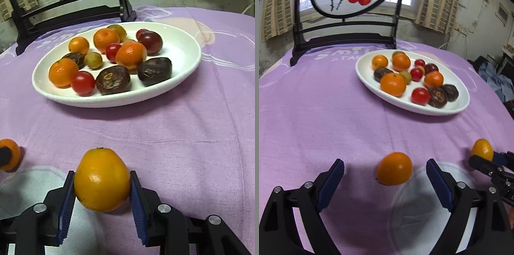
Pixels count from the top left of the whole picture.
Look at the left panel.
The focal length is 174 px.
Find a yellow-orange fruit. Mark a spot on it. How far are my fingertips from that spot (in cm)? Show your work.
Where the fingertips would meet: pixel (104, 180), depth ≈ 12.9 cm
Yellow-orange fruit: pixel (101, 183), depth ≈ 9.9 cm
Ahead = object depth − fingertip depth = 9.9 − 12.9 = -3.0 cm
Right of the fingertips ≈ -0.2 cm
Down from the fingertips ≈ -0.6 cm
Straight-line distance = √(ahead² + right² + down²) = √((-3.0)² + (-0.2)² + (-0.6)²) = 3.1 cm
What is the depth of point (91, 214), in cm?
12.8
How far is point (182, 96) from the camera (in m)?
0.181
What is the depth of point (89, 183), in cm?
10.0
